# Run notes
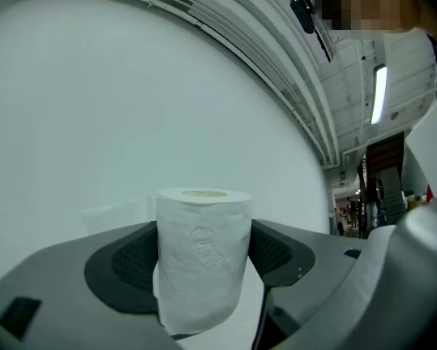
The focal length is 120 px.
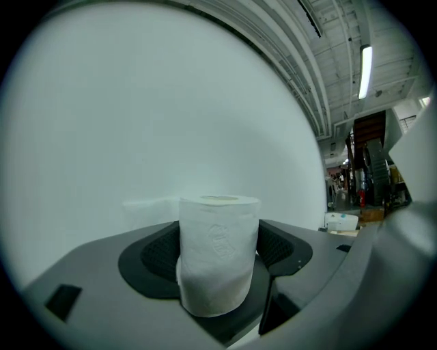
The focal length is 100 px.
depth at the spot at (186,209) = 2.8 in.
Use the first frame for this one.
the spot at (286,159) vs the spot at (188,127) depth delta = 21.1 in.
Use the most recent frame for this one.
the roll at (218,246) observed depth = 2.5 in.
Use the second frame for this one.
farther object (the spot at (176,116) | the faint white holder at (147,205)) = The spot at (176,116).
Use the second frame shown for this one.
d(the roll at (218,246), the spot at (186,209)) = 1.4 in.
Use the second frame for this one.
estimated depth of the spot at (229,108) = 8.0 in.
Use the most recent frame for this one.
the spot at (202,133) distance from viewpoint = 6.1 in.
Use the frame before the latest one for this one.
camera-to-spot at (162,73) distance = 13.5 in.
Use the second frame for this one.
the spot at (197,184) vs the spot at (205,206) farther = The spot at (197,184).
